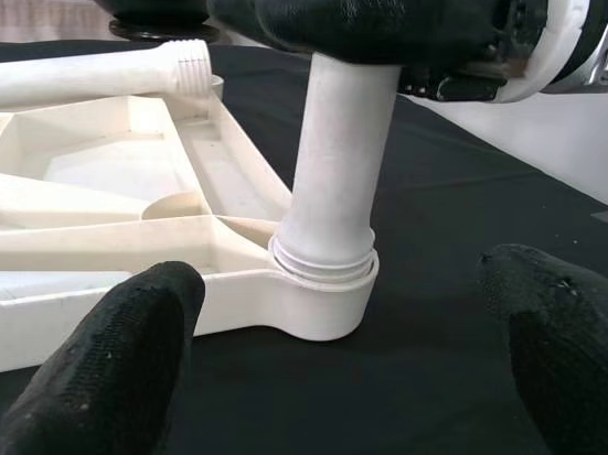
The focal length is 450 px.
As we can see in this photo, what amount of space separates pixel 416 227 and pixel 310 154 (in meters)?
0.16

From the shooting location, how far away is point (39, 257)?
20.8cm

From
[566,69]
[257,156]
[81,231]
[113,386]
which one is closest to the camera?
[113,386]

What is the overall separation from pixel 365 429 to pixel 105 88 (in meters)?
0.32

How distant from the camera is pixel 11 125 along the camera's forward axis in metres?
0.31

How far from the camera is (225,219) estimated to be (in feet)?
0.76

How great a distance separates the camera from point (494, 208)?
0.37 meters

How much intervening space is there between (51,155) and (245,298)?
0.22m

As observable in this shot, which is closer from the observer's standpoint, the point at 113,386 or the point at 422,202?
the point at 113,386

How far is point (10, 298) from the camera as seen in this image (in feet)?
0.58

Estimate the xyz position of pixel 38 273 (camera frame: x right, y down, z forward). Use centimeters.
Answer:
(-11.8, 2.1, 20.0)

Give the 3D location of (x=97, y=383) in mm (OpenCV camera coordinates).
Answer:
(-28, 21, 61)

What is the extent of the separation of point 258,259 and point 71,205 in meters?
0.11

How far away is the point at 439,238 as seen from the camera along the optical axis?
31.4 centimetres

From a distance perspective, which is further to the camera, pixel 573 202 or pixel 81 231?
pixel 573 202

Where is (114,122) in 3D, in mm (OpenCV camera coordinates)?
(-148, -82, 352)

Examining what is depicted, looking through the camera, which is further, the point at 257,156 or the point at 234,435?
the point at 257,156

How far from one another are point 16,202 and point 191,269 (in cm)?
18.8

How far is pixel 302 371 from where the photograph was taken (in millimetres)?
195

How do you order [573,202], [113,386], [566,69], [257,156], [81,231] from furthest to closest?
1. [573,202]
2. [257,156]
3. [81,231]
4. [566,69]
5. [113,386]

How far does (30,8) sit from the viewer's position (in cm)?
104.6

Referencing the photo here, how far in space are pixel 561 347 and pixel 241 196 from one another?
26.8 centimetres

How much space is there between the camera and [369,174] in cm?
18.7
